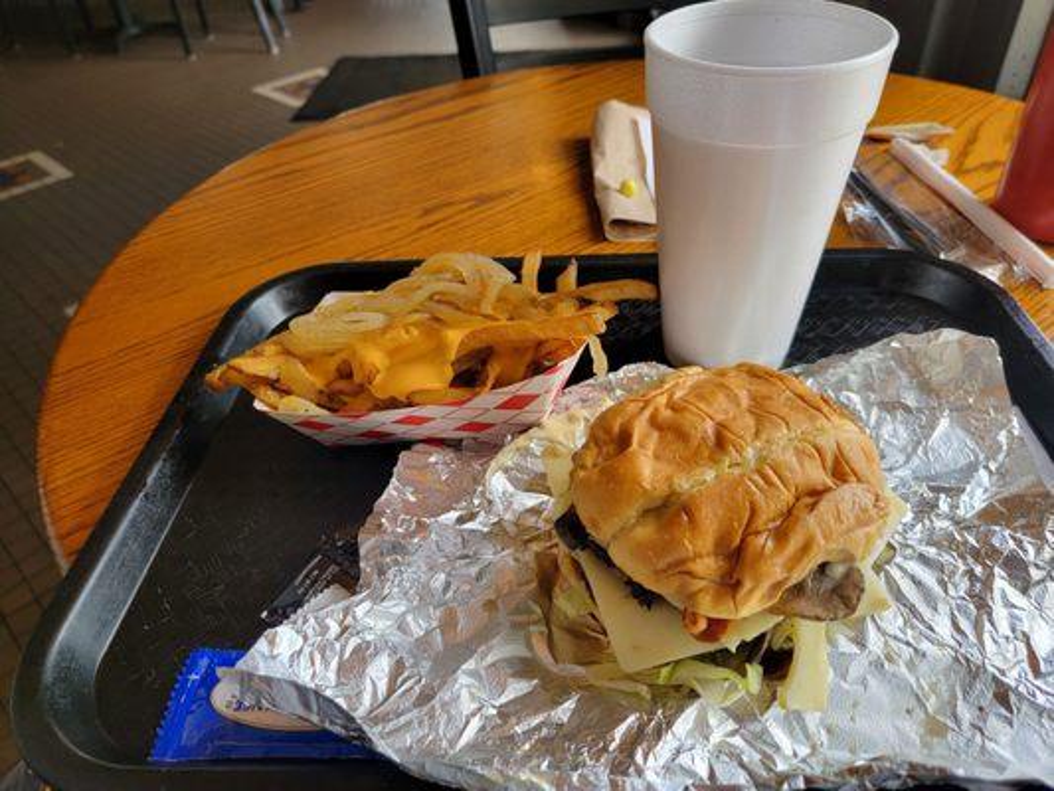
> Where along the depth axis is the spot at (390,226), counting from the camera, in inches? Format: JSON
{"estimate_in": 23.3}
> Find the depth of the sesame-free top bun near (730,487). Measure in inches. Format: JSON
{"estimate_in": 13.1}
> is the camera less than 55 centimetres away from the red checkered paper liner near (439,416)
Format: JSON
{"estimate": true}
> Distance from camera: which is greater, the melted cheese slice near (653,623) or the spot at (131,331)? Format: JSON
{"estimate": "spot at (131,331)"}
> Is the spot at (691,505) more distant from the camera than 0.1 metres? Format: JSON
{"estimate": true}
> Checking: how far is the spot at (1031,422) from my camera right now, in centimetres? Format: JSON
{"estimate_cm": 43.0}
